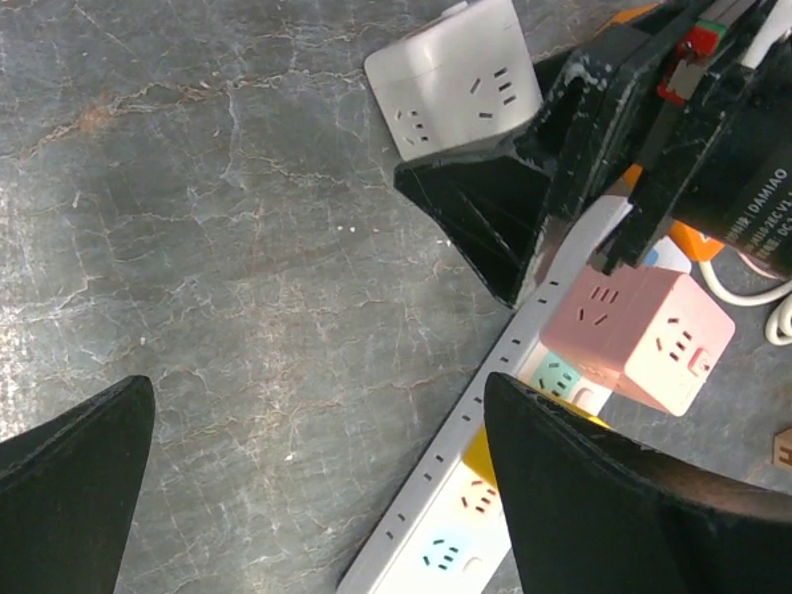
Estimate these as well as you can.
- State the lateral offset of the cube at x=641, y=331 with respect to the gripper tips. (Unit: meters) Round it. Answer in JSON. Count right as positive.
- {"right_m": 0.16}
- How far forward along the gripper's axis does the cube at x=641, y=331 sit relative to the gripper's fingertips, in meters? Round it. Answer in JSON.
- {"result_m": 0.09}
